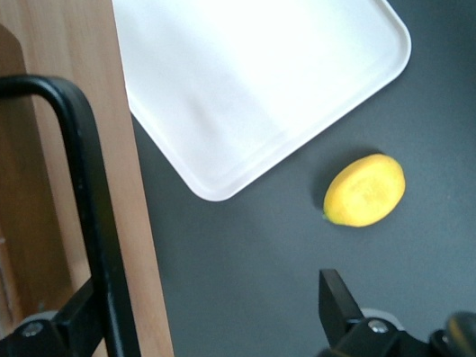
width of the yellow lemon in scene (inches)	3.3
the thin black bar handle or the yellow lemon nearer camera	thin black bar handle
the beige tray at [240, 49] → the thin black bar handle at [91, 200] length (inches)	11.0
